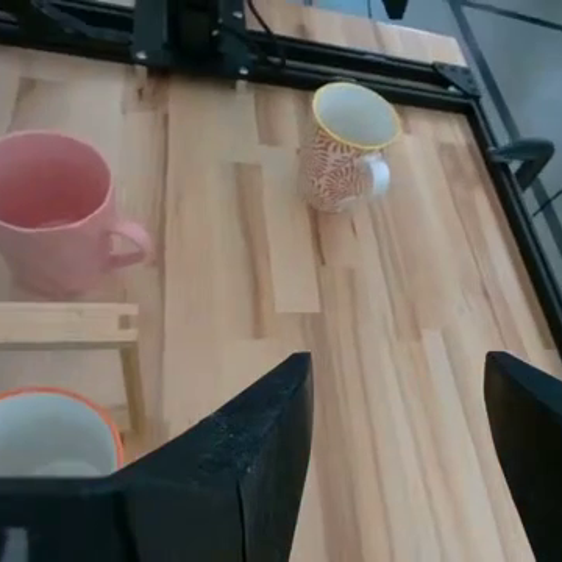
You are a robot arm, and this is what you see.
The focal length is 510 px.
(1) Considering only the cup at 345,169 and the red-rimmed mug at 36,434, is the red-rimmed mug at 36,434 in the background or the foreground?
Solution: The foreground.
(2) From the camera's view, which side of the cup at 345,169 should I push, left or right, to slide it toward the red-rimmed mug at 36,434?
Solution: Right.
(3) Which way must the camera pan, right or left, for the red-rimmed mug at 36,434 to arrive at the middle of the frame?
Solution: Left.
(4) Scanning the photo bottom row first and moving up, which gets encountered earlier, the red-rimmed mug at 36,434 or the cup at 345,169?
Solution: The red-rimmed mug.
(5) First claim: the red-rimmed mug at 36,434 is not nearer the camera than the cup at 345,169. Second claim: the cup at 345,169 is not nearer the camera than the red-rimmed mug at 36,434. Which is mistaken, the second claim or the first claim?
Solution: The first claim.
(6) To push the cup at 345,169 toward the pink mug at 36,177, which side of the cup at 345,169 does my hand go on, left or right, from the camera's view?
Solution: Right.
